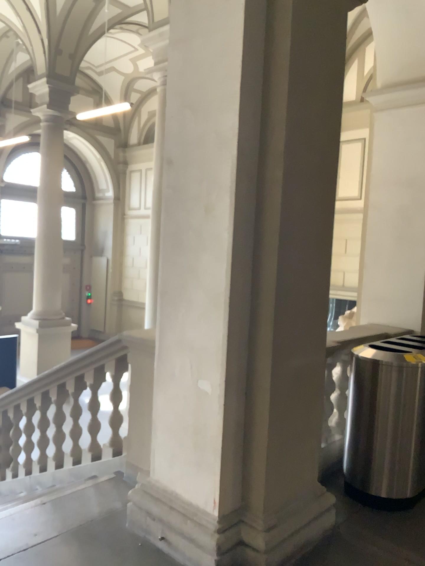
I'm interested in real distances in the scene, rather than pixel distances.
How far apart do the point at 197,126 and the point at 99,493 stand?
2.36 metres

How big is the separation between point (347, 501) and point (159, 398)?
5.03 ft

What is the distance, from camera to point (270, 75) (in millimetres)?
2396

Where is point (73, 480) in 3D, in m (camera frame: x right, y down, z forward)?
(-0.95, 1.40, 3.27)

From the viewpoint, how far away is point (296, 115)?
241 cm

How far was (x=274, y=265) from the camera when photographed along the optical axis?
2404mm

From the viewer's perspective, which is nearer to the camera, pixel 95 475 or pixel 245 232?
pixel 245 232

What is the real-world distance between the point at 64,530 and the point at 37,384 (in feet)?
5.09

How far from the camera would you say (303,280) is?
2.59 metres

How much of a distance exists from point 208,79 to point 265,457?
1957 millimetres

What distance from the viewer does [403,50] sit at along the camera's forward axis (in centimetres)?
428

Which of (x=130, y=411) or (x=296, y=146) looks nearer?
(x=296, y=146)

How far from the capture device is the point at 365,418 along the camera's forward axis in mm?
3121

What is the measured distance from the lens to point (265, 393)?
2430 millimetres

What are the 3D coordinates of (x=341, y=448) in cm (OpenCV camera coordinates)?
(95, 126, 348)

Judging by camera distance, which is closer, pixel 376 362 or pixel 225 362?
pixel 225 362

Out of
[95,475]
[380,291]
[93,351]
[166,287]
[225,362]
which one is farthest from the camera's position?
[380,291]

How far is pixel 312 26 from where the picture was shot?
8.08 ft

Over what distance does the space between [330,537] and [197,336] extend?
1419 mm

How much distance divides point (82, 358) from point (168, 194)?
1738mm

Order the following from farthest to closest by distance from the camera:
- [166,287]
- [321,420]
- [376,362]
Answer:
[376,362] → [321,420] → [166,287]

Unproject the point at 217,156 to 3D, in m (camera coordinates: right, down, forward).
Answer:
(0.03, -0.60, 2.39)

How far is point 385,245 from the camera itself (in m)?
4.49
